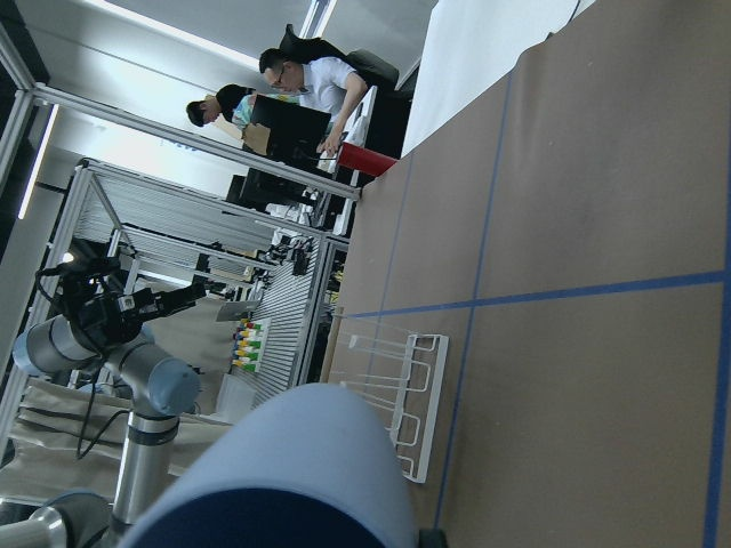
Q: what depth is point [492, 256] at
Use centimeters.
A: Somewhere near 76.6 centimeters.
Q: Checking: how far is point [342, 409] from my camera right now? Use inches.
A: Point [342, 409] sits about 6.3 inches away.
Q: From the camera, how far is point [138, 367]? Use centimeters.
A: Roughly 79.5 centimeters from the viewpoint.
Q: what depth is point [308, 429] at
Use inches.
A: Close to 5.5 inches.
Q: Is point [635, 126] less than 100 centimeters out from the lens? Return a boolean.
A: True
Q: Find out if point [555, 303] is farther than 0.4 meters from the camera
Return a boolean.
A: True
